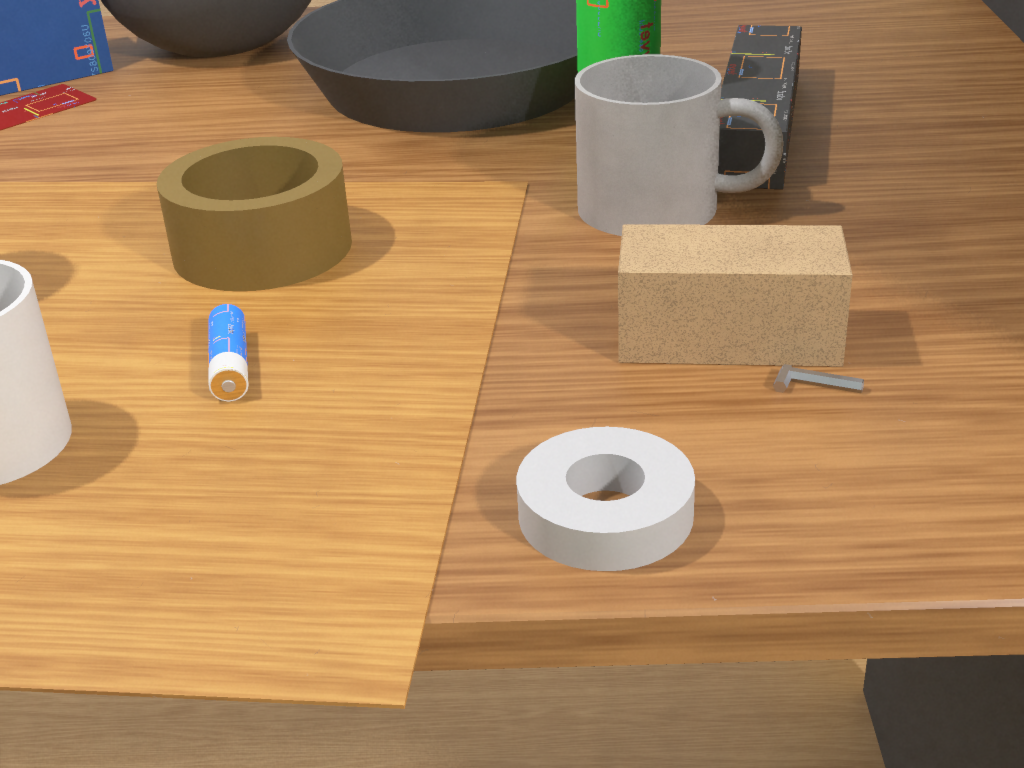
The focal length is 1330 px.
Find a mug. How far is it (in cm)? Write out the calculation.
Pixel: (658, 142)
Opposite edges: (576, 146), (782, 141)
Size in pixels = sqrt((782 - 576)^2 + (146 - 141)^2) = 206 px
Actual size ≈ 11.5 cm
Distance = focal length * actual size / size in pixels = 1330 * 11.5 / 206 = 74.2 cm
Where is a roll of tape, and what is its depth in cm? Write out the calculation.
Pixel: (606, 524)
Opposite edges: (518, 499), (693, 499)
Size in pixels = 693 - 518 = 175 px
Actual size ≈ 6.9 cm
Distance = focal length * actual size / size in pixels = 1330 * 6.9 / 175 = 52.4 cm
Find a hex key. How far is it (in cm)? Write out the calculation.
Pixel: (816, 379)
Opposite edges: (776, 377), (859, 392)
Size in pixels = sqrt((859 - 776)^2 + (392 - 377)^2) = 84 px
Actual size ≈ 3.8 cm
Distance = focal length * actual size / size in pixels = 1330 * 3.8 / 84 = 60.2 cm
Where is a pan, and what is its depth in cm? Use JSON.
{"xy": [441, 53], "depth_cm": 104.1}
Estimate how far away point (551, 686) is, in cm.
166.9
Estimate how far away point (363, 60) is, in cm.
103.6
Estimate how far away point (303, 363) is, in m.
0.657
